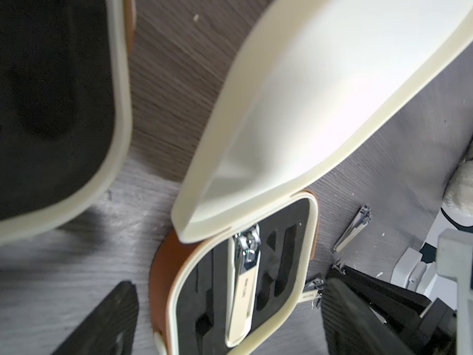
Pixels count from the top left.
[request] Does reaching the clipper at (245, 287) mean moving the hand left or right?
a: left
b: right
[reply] b
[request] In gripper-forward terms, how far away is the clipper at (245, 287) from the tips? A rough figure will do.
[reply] 0.03 meters.
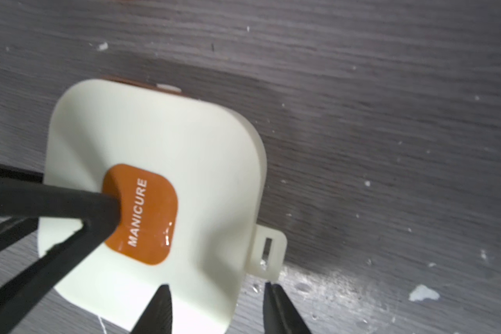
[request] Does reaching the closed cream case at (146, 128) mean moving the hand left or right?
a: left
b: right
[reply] a
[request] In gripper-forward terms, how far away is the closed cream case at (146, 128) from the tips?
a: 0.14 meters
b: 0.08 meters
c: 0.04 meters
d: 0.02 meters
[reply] c
